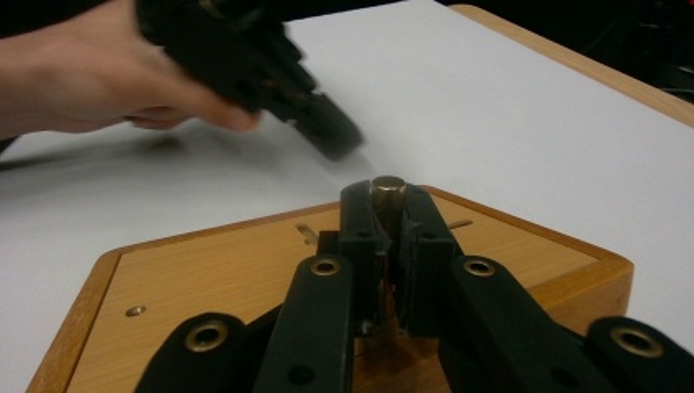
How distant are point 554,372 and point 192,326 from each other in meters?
0.057

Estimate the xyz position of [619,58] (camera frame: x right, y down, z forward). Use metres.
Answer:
(1.018, -0.518, 1.308)

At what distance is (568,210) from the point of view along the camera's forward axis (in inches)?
8.89

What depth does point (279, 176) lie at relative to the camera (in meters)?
0.246

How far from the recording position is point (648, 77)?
133.1cm

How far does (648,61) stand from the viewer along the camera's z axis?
4.289ft

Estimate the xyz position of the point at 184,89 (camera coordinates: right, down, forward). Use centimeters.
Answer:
(-8.8, -5.9, 19.3)

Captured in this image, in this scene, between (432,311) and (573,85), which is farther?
(573,85)

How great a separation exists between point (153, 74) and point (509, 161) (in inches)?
9.38

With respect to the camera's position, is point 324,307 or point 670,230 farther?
point 670,230

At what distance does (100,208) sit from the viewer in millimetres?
220

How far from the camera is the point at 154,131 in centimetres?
27.7

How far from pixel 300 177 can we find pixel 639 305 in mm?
204

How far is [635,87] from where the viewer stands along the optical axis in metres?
0.365

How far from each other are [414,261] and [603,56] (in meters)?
1.577

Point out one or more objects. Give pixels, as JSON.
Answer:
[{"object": "small brass cylinder", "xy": [388, 189]}]

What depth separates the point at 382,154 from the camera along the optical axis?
26.3cm

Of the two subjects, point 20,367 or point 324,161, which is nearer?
point 20,367
